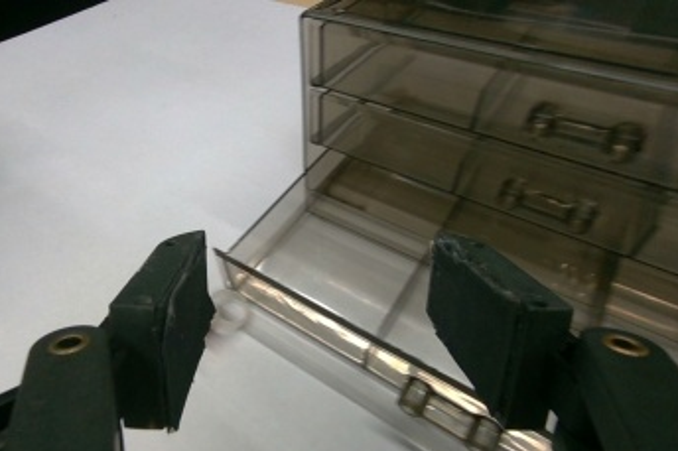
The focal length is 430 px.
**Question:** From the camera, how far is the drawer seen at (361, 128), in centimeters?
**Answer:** ~20.4cm

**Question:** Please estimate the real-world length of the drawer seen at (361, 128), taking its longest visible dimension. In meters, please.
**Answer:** ~0.076m

